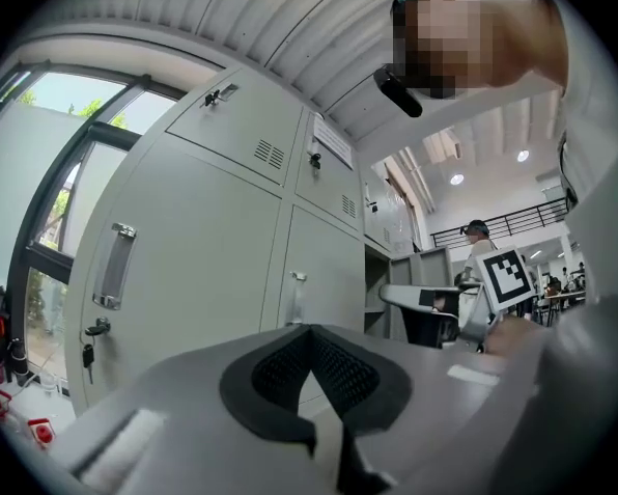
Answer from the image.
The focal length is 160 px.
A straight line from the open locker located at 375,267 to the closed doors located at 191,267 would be seventy-three centimetres long.
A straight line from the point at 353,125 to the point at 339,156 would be one hundred forty-one centimetres long.
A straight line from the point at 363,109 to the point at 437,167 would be five hundred twelve centimetres long.
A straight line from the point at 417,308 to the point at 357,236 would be thirty-five centimetres long.
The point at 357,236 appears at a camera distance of forty-nine centimetres.
